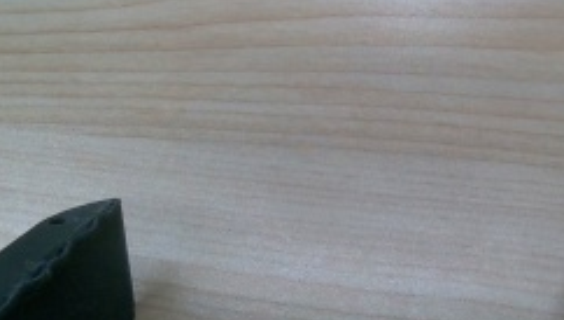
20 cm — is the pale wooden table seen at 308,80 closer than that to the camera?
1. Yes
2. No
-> 1.
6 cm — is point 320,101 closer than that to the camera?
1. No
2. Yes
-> 1.
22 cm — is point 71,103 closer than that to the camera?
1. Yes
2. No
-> 1.
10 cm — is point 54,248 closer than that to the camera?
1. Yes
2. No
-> 1.
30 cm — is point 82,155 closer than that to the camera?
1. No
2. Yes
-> 2.
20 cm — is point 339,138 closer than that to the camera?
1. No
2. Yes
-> 2.
